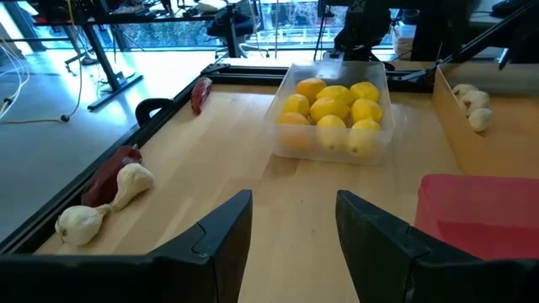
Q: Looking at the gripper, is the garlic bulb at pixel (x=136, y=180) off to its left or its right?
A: left
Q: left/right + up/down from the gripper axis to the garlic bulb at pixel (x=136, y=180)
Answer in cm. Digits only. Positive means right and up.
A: [-20.0, -10.8]
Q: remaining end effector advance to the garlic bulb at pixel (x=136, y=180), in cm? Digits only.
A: 24.6
